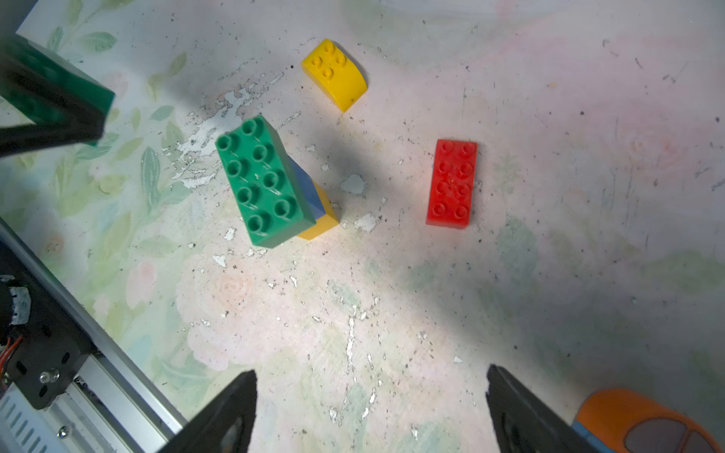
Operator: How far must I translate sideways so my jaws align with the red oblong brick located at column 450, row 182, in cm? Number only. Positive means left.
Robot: -6.6
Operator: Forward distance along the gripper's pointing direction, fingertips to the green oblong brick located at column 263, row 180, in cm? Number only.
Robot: 6.9
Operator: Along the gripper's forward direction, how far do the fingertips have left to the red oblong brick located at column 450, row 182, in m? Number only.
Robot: 0.136
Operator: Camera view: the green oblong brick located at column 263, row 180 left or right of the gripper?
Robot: left
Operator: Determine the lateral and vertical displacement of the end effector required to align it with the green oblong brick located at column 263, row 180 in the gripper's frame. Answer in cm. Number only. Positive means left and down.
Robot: 5.5, -5.1
